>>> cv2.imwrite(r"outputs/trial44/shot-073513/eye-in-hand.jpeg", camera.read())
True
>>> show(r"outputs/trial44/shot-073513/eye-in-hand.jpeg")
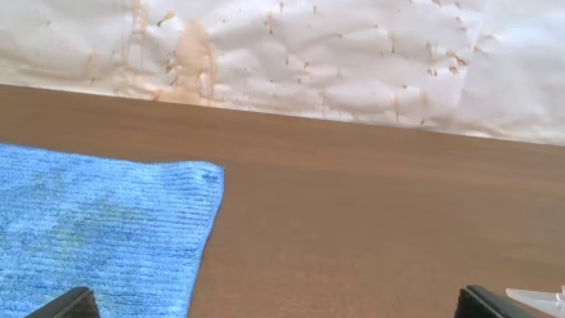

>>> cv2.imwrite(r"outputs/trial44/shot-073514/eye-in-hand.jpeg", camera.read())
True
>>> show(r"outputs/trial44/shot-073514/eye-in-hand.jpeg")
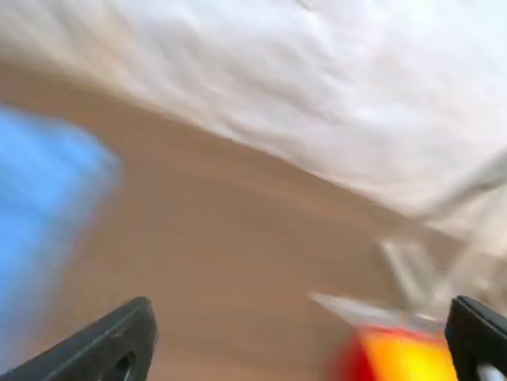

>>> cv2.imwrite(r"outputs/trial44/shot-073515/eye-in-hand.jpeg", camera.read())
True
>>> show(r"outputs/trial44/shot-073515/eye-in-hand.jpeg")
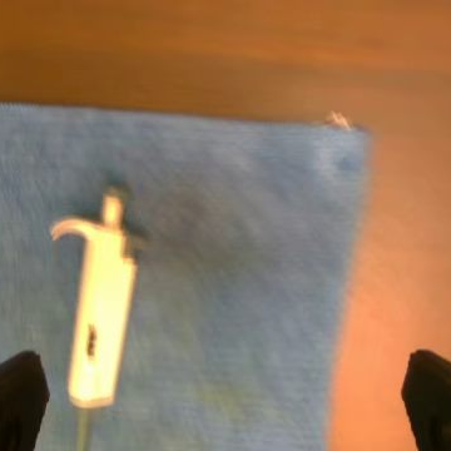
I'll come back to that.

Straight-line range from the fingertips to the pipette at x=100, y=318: 0.187 metres.
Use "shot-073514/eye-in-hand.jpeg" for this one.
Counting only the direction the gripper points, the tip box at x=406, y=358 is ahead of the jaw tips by 0.141 metres.
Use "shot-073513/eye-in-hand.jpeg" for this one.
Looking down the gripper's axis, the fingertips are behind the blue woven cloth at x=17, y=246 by 0.179 metres.
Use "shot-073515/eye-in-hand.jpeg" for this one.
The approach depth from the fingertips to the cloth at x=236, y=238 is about 0.176 metres.
